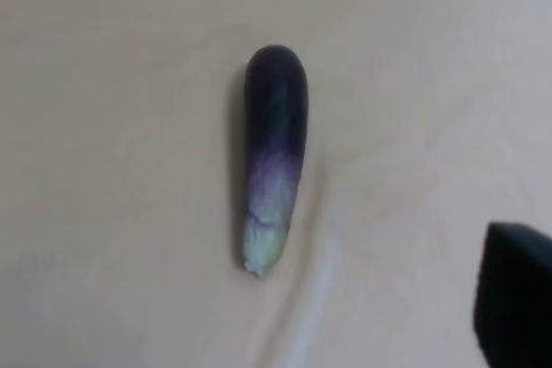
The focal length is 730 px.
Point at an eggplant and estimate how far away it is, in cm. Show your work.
Location: (276, 76)
Opposite edges: (246, 161), (303, 162)
Size in pixels = √((303 - 246)² + (162 - 161)²) = 57 px
Actual size ≈ 3.4 cm
Distance from the camera = focal length · actual size / size in pixels = 730 · 3.4 / 57 = 43.5 cm
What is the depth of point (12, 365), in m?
0.387
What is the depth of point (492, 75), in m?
0.503
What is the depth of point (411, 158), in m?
0.461
